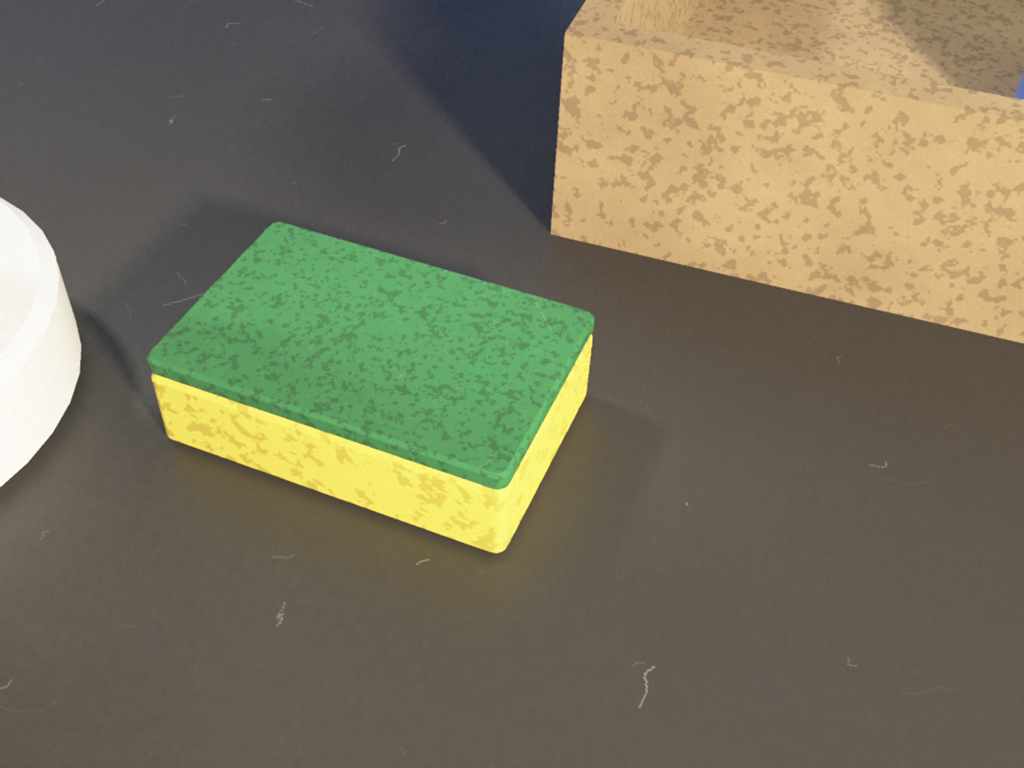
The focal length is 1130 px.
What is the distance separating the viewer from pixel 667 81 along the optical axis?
13.32 inches

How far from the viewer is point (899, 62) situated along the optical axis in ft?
1.57

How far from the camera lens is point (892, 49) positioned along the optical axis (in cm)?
48.8

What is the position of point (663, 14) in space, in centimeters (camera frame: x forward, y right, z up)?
(43.1, 5.8, 14.1)

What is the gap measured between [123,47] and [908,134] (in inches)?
12.66

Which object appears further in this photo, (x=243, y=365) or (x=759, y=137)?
(x=759, y=137)

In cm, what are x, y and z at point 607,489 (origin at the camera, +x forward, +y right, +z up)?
(31.0, 2.6, -2.9)

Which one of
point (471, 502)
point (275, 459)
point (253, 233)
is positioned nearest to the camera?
point (471, 502)

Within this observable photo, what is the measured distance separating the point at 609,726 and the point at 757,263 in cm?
17.3

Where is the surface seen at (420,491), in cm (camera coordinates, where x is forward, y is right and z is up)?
(28.6, -2.3, -2.7)

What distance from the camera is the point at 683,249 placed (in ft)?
1.24

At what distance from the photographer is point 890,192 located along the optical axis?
339mm

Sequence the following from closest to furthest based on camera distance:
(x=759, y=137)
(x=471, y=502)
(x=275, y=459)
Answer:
(x=471, y=502) < (x=275, y=459) < (x=759, y=137)

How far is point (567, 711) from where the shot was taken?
0.859ft

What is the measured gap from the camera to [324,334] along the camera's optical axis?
30.3 centimetres

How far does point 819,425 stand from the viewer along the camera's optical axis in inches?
12.99

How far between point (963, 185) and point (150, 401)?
24.5 centimetres

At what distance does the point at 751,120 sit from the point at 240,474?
0.595ft

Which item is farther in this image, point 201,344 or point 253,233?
point 253,233

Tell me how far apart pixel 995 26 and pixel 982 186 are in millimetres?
221

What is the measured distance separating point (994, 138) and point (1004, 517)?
0.347ft

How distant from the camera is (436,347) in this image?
0.30m
